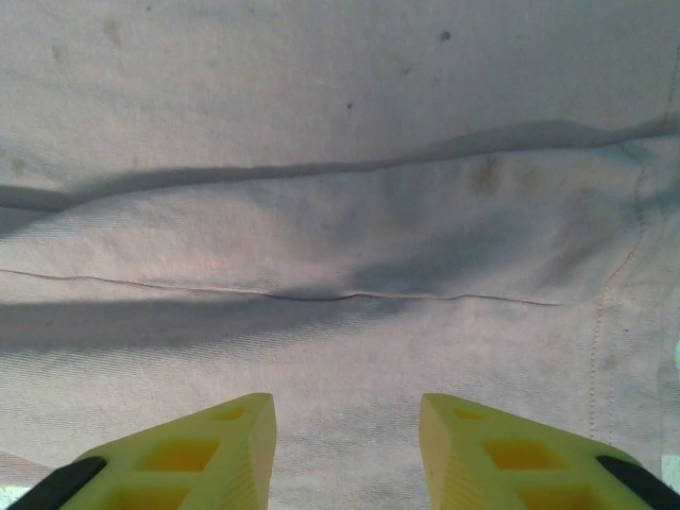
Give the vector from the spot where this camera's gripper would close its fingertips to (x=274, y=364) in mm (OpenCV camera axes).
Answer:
(-27, 5, 64)

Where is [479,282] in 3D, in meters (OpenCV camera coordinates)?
(0.053, 0.009, 0.159)

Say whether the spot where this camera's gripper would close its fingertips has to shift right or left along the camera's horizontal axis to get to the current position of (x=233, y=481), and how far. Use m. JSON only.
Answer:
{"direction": "left", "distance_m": 0.018}

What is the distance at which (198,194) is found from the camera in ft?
0.490

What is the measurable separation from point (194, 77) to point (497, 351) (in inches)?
5.97

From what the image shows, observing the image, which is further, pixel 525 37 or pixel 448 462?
pixel 525 37

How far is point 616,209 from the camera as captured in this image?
15.8 cm

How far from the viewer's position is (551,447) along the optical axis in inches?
2.61

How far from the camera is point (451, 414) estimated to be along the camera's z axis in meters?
0.078

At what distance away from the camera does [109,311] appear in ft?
0.497

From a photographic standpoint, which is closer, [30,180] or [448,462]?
[448,462]

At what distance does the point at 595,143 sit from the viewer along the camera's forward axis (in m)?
0.155

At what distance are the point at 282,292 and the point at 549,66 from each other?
129 millimetres

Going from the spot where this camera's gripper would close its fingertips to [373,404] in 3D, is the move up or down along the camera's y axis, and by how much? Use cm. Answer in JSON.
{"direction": "down", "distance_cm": 2.2}

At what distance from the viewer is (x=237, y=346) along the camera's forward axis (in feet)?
0.510

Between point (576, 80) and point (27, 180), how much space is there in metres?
0.203

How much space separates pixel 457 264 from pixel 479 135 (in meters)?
0.048

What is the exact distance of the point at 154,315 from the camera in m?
0.153

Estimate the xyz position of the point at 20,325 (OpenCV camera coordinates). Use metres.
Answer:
(-0.116, 0.024, 0.148)

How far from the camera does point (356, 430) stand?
0.161 metres

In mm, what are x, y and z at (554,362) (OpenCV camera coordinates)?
(84, 41, 164)

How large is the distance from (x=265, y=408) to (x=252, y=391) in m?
0.079

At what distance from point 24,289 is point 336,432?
0.415ft

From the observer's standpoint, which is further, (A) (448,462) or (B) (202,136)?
(B) (202,136)

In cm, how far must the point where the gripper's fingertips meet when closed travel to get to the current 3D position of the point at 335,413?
7.2
